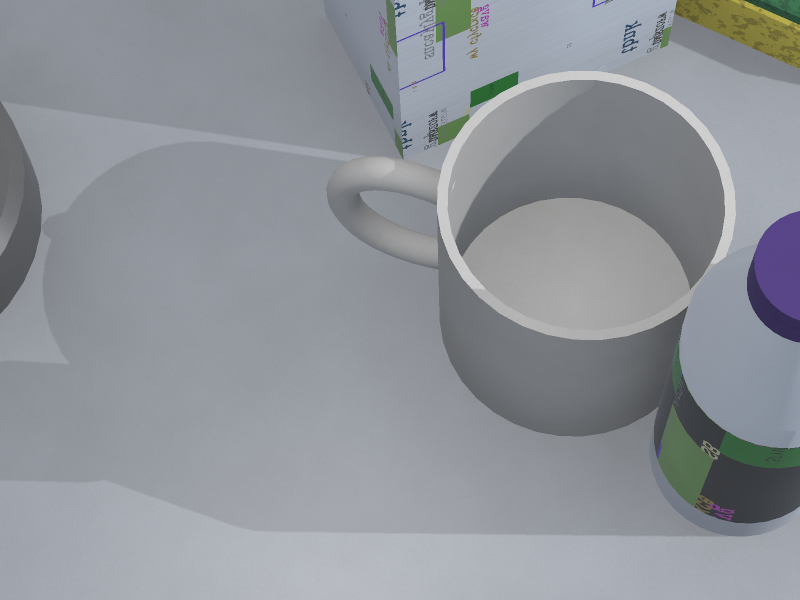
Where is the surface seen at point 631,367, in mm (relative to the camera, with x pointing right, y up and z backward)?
(66, -19, -545)

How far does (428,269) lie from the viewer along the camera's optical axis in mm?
619

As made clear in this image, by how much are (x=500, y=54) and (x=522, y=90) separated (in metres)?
0.05

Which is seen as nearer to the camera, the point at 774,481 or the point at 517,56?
the point at 774,481

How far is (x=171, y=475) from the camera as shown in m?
0.59

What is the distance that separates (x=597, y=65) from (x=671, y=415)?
0.15m

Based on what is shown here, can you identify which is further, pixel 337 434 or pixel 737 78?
pixel 737 78

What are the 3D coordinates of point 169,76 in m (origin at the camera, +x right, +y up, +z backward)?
(-0.078, 0.076, -0.649)

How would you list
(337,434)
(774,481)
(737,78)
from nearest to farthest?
(774,481) < (337,434) < (737,78)

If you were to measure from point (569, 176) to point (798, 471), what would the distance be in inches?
5.24

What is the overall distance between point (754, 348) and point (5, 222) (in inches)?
9.60

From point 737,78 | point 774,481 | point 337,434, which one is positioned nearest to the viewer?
point 774,481

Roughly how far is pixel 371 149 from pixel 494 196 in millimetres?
55

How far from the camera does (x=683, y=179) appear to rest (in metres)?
0.57

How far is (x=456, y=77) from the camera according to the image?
598mm

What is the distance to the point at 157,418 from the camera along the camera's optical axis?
60.2cm

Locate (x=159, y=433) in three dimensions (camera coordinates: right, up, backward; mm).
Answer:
(-76, -42, -600)

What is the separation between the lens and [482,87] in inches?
24.11

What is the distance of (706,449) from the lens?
525mm

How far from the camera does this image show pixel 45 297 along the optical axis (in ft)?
2.03

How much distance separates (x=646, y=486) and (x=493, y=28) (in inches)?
5.84

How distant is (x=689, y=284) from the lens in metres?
0.61

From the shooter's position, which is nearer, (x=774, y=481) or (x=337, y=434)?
(x=774, y=481)
